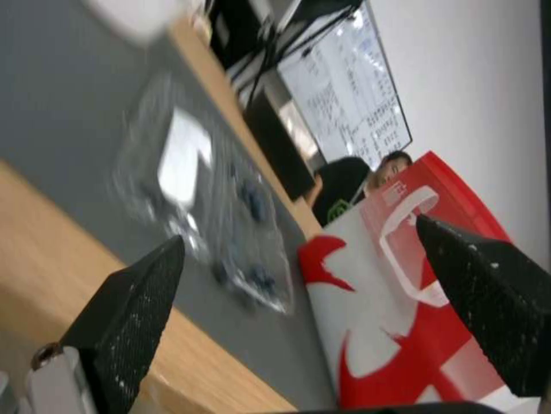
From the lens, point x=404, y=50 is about 2.59 m away.
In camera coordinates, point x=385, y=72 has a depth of 2.63 m.
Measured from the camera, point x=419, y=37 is 2.56 m away.
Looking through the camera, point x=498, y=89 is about 2.85 m away.
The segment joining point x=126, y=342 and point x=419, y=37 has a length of 3.09 m.
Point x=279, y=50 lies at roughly 1.85 m from the camera.
